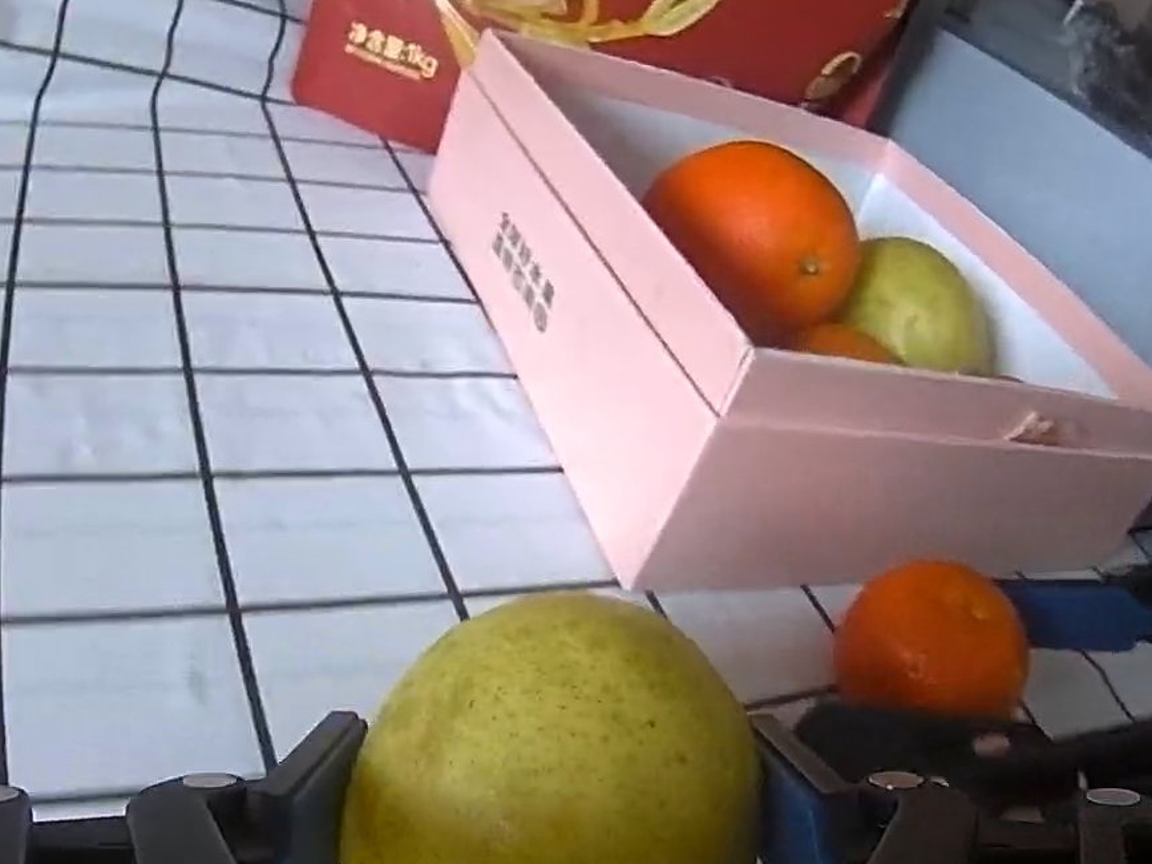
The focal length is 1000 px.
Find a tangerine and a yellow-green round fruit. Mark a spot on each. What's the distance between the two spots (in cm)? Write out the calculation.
Tangerine: at (762, 226), depth ≈ 28.1 cm
Yellow-green round fruit: at (548, 832), depth ≈ 10.2 cm
Offset in the image plane ≈ 13.1 cm
Depth offset = 28.1 − 10.2 = 17.9 cm
Total distance = √(offset in the image plane² + depth offset²) = √(13.1² + 17.9²) = 22.2 cm
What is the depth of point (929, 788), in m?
0.098
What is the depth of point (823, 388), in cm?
20.2
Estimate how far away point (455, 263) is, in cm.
32.1
